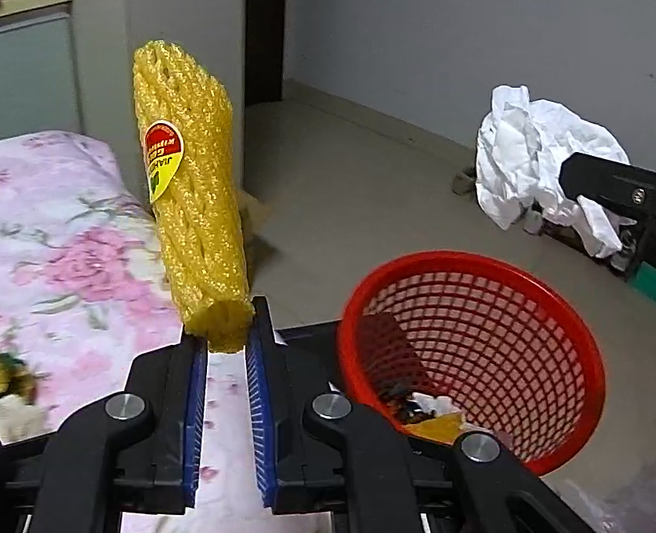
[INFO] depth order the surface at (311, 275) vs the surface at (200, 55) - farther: the surface at (311, 275)
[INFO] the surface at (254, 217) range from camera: 118 cm
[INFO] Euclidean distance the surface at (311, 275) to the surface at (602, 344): 92 cm
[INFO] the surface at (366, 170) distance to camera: 192 cm
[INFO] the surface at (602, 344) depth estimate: 128 cm
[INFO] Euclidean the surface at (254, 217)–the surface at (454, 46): 123 cm
